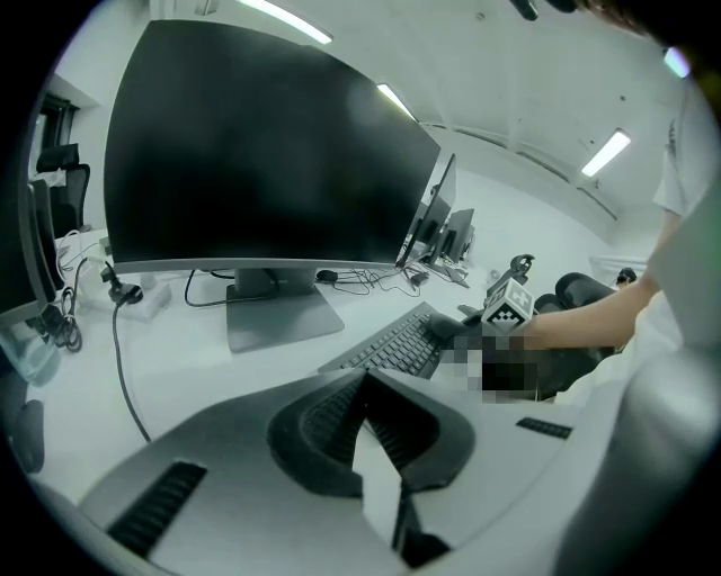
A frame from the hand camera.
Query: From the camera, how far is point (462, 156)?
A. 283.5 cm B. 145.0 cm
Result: A
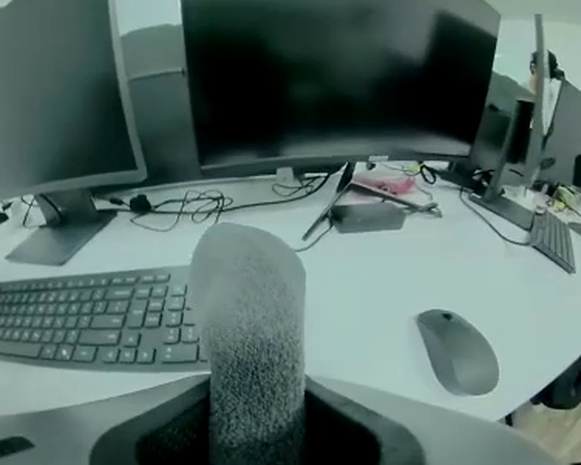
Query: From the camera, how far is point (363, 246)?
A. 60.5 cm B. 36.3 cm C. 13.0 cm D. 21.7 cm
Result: B
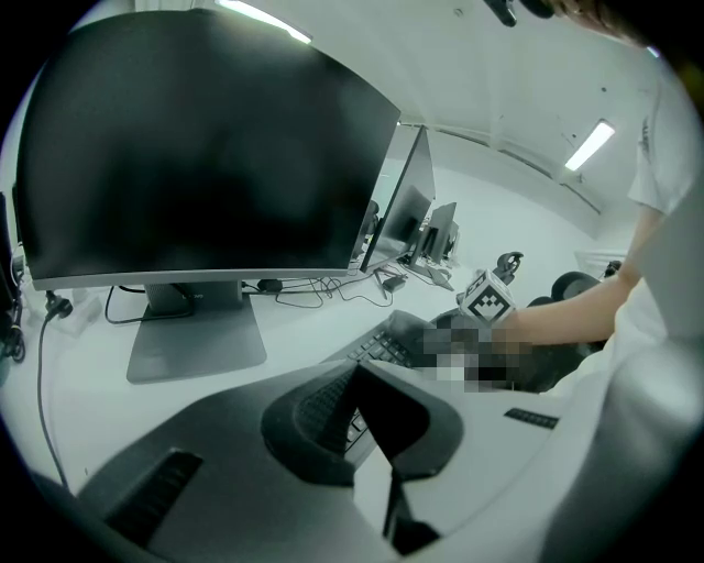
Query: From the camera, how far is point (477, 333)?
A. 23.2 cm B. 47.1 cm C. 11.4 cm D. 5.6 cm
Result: A
